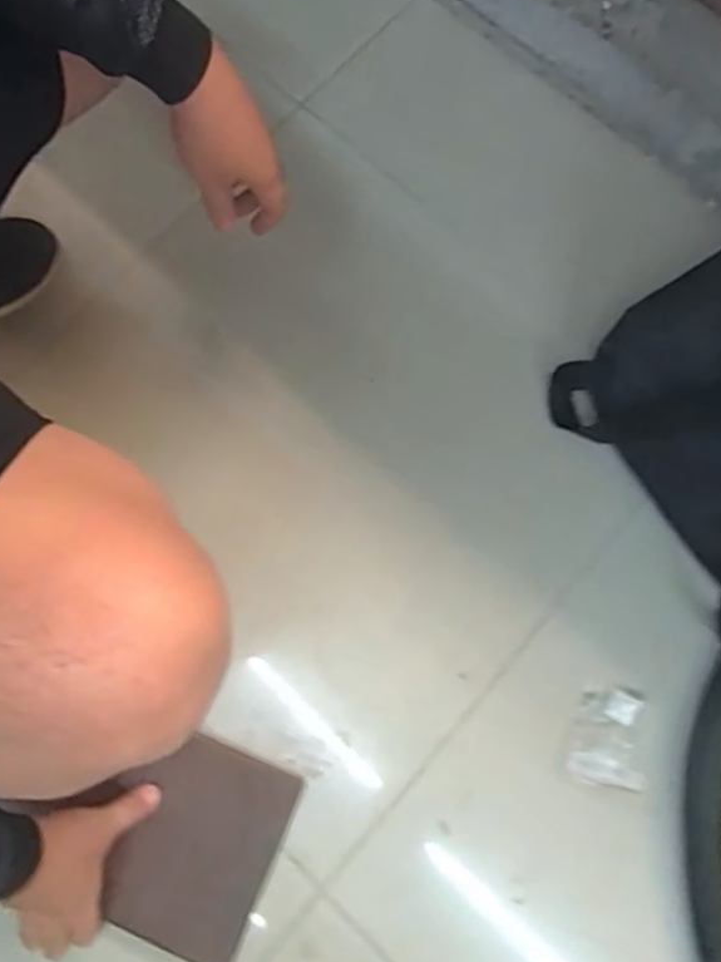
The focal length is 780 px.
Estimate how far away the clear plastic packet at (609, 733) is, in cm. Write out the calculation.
Edges: (608, 687), (608, 788)
Actual size ≈ 10.0 cm
Apparent size = 788 - 687 = 101 px
Depth = focal length × actual size / apparent size = 780 × 10.0 / 101 = 77.2 cm
